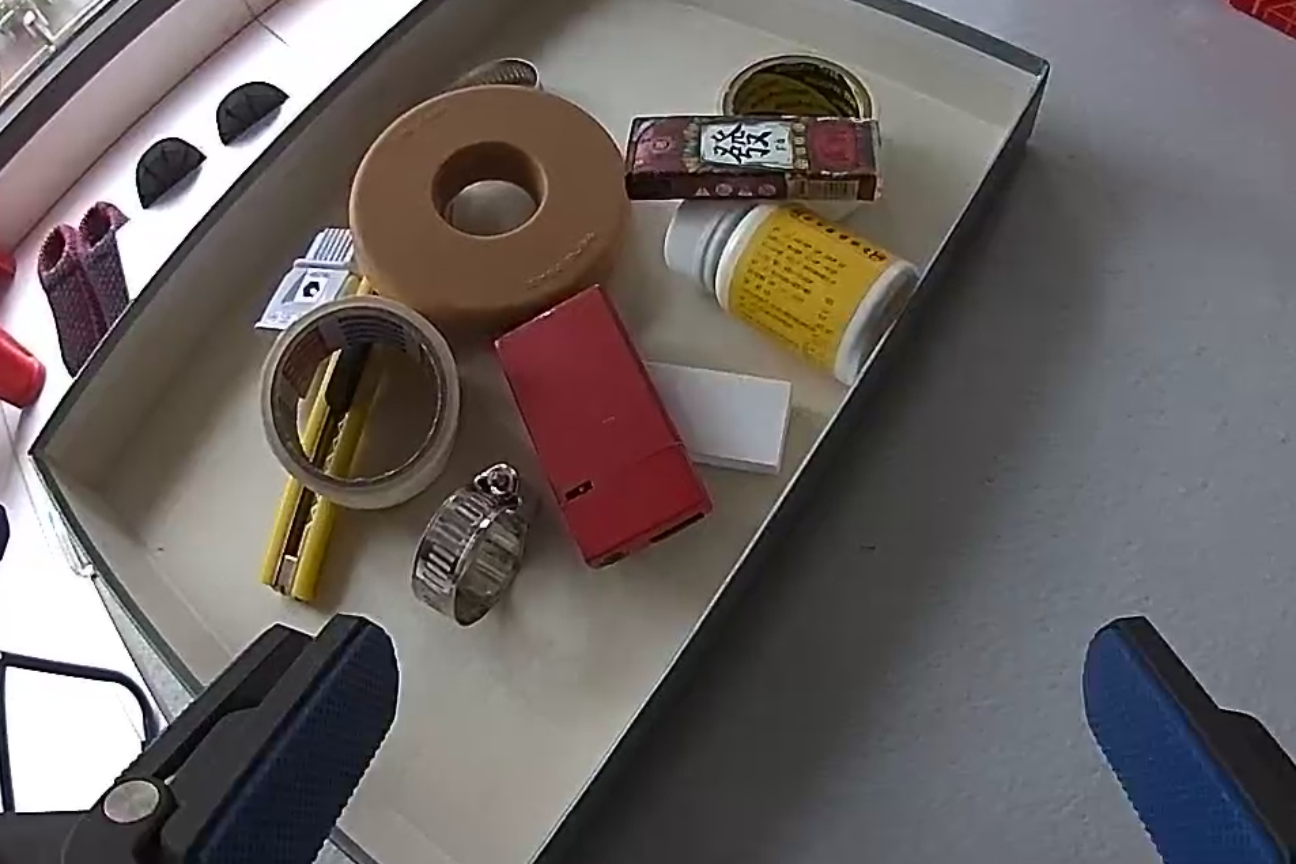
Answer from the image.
The white tape roll at x=363, y=320 is how far from the camera?
Along the camera's viewing axis, the white tape roll at x=363, y=320 is 19.8 cm out.
Determine the physical width of the yellow-labelled bottle at x=786, y=271.
A gripper closing on the yellow-labelled bottle at x=786, y=271 needs an opening of about 3.1 cm.
